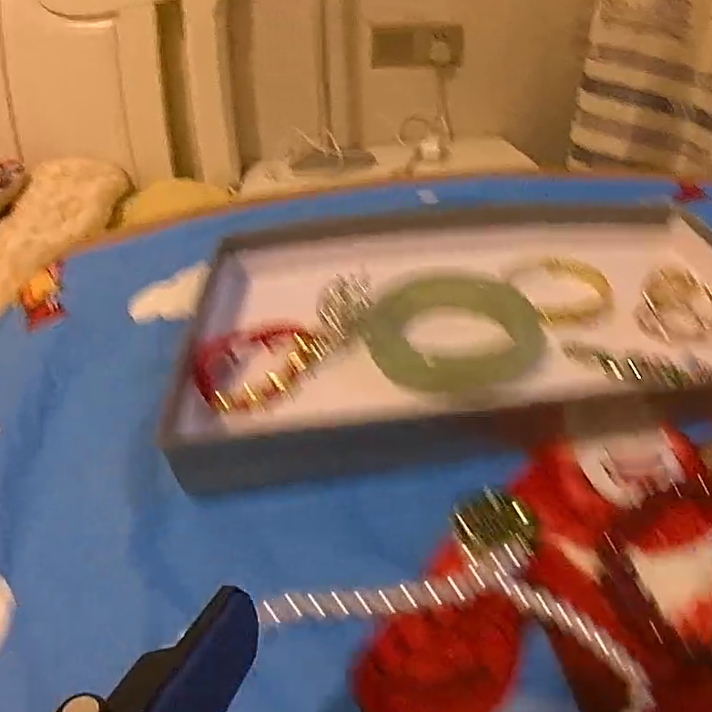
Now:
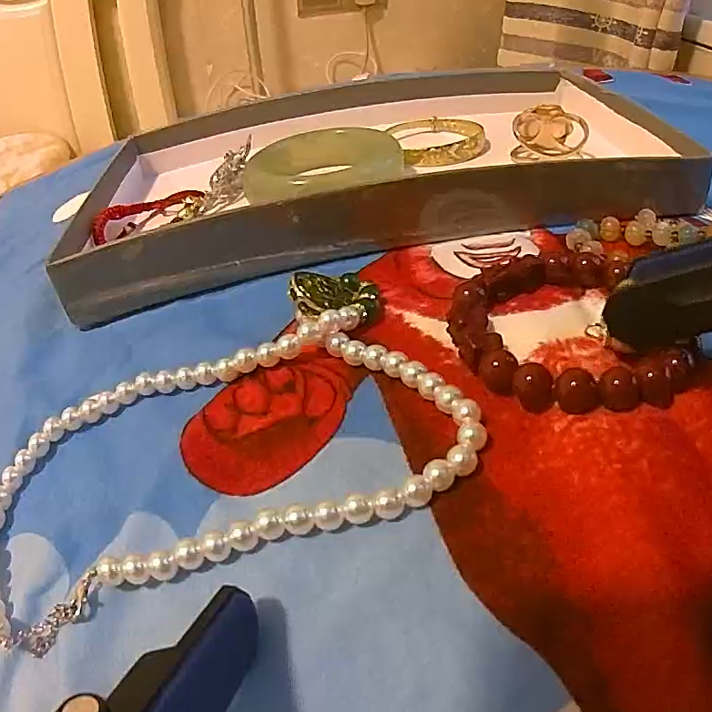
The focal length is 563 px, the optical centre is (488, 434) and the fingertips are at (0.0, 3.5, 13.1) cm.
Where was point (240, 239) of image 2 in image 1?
[379, 437]
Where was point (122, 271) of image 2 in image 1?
[248, 454]
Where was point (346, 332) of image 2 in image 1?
[511, 573]
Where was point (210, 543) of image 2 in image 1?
out of view
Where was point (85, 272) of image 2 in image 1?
[204, 449]
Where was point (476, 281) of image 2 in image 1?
[627, 508]
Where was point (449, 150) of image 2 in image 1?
[575, 309]
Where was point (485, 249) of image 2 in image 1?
[632, 467]
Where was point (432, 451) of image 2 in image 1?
[605, 711]
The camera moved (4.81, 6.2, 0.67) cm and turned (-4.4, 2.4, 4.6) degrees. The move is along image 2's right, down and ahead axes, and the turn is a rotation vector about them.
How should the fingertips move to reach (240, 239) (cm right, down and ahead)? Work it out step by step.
Same point in image 1: (379, 437)
Lens distortion: too large to triangulate
Depth ~ 18.3 cm
Right of the camera ~ -9.1 cm
Down from the camera ~ -7.1 cm
Offset = (right, down, depth) - fingertips = (-9.1, -7.1, 18.3) - (0.0, 3.5, 13.1) = (-9.1, -10.6, 5.2) cm
If I closed now, would that point be between the fingertips? no
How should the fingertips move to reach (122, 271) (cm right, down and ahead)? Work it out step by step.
Same point in image 1: (248, 454)
Lens distortion: too large to triangulate
Depth ~ 17.1 cm
Right of the camera ~ -13.7 cm
Down from the camera ~ -6.1 cm
Offset = (right, down, depth) - fingertips = (-13.7, -6.1, 17.1) - (0.0, 3.5, 13.1) = (-13.7, -9.6, 4.0) cm
If I closed now, would that point be between the fingertips? no
